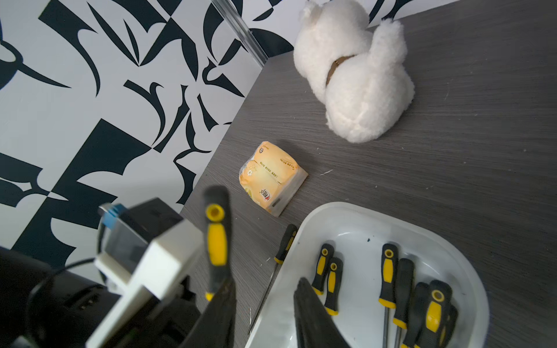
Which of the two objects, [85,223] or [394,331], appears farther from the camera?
[85,223]

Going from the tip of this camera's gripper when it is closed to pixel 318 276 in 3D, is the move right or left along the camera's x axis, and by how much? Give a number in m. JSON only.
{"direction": "right", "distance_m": 0.066}

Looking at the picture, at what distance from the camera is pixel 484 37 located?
27.0 cm

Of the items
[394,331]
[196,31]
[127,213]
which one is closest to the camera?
[127,213]

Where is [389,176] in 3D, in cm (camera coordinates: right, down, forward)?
(17.0, 0.1, 27.2)

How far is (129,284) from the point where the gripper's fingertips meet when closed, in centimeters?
7.7

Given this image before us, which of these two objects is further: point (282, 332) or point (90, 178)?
point (90, 178)

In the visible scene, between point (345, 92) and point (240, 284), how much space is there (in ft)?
1.127

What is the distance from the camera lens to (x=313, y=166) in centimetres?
36.6

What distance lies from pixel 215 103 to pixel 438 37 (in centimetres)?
59.9

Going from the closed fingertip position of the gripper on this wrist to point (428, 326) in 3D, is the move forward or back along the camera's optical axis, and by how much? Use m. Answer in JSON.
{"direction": "forward", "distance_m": 0.074}

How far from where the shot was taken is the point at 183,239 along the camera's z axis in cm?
11.4

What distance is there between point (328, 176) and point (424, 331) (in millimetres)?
209

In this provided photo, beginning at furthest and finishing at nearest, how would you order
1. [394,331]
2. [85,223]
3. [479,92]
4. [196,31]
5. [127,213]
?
[196,31] > [85,223] > [479,92] > [394,331] > [127,213]

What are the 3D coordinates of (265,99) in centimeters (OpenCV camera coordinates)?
(-0.8, -22.0, 60.6)

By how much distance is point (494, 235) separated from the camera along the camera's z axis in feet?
0.615

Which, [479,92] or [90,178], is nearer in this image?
[479,92]

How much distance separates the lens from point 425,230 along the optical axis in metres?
0.171

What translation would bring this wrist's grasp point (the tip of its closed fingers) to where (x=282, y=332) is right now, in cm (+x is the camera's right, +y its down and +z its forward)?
(1.7, 13.6, 15.3)

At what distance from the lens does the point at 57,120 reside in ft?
1.517

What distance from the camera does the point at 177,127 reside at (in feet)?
2.072

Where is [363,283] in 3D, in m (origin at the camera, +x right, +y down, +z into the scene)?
(0.115, 0.121, 0.235)

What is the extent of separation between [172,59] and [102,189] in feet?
1.325

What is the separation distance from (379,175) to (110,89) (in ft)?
2.145

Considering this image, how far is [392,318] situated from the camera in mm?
205

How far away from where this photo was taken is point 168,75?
23.12 inches

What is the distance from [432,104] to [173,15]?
0.673 metres
